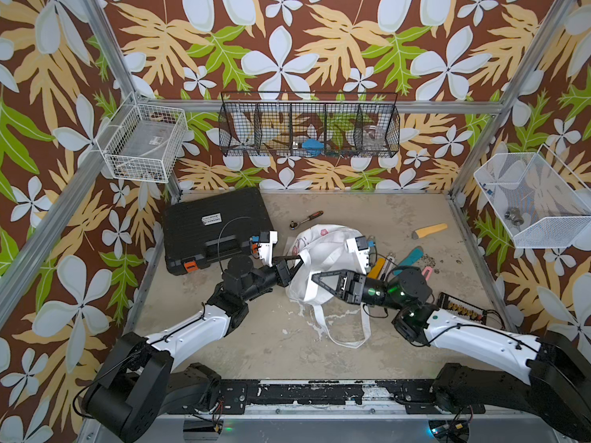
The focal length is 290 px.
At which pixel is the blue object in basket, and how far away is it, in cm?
(311, 145), 94.6 cm
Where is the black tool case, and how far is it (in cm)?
(210, 229), 102.7 cm
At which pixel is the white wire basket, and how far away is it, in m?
(142, 140), 0.862 m
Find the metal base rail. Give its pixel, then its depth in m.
(259, 397), 0.768 m
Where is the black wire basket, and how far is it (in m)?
(259, 131), 1.005 m
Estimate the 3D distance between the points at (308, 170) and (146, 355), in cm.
87.7
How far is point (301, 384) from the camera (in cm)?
78.8
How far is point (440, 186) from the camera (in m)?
1.265
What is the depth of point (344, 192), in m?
1.268
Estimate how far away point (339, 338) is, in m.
0.859
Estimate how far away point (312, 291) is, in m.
0.636
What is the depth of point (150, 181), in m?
0.813
